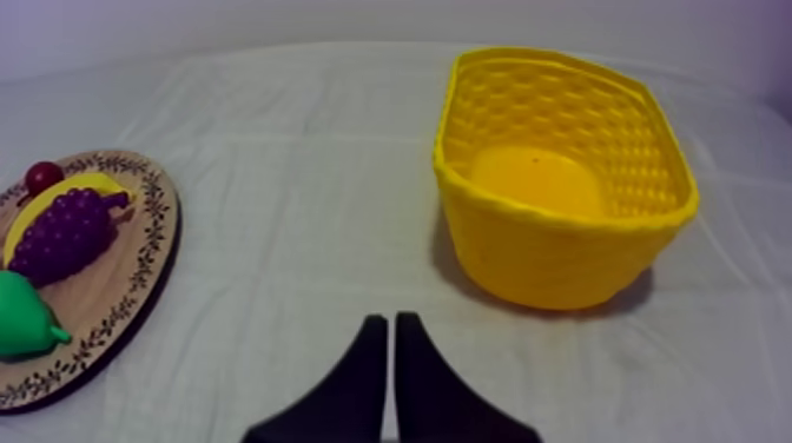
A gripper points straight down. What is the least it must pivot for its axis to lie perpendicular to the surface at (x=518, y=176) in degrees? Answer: 1
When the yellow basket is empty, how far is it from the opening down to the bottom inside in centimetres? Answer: 10.3
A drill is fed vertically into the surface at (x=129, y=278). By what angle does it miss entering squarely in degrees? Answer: 9
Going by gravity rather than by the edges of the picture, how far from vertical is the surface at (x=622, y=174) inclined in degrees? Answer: 14
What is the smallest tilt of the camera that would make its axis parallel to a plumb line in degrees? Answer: 44
